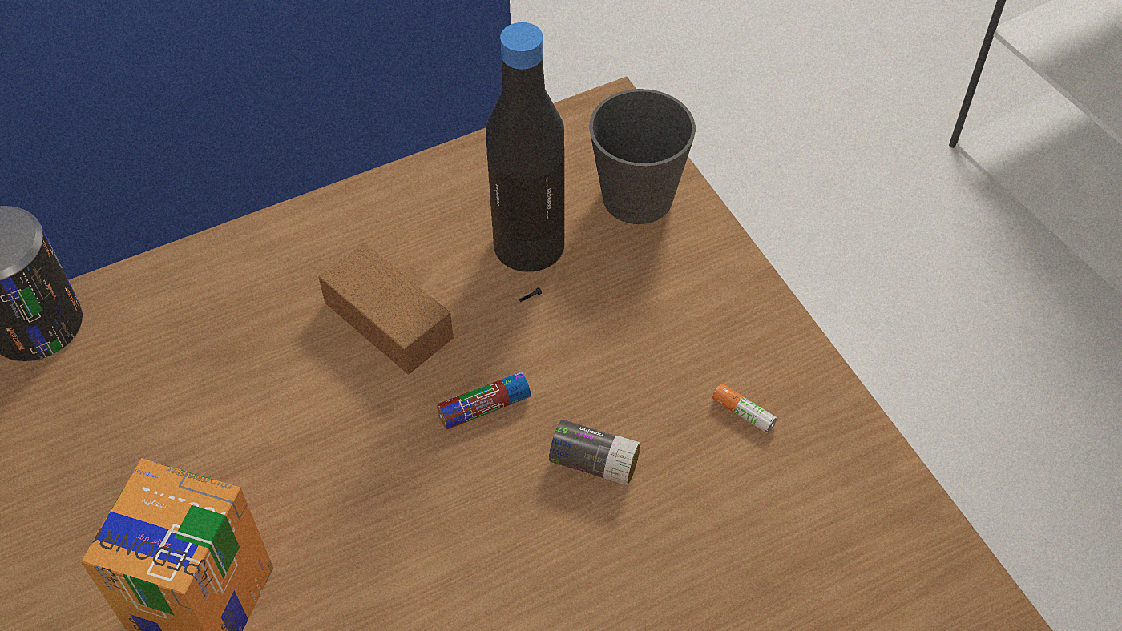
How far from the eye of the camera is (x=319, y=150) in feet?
5.045

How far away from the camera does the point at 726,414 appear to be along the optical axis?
102.4 centimetres

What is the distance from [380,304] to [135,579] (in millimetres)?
307

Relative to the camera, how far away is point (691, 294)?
3.585 feet

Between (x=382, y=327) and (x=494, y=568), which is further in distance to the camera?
(x=382, y=327)

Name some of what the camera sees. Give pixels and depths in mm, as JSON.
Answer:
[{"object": "battery", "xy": [744, 407], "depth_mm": 1012}]

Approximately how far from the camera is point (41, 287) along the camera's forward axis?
1003 mm

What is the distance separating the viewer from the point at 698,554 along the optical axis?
37.59 inches

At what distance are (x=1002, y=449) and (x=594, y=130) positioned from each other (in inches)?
36.77

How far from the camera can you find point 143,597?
0.840m

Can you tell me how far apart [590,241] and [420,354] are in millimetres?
184

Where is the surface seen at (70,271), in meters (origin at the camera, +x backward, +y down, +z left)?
(-1.496, -0.049, 0.551)

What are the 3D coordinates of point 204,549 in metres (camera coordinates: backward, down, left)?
(-0.827, 0.146, 0.221)

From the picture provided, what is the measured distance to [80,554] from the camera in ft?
3.138

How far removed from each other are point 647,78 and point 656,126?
1075 mm

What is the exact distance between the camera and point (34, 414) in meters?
1.026

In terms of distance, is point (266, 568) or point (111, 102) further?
point (111, 102)

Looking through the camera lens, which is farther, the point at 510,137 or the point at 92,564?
the point at 510,137
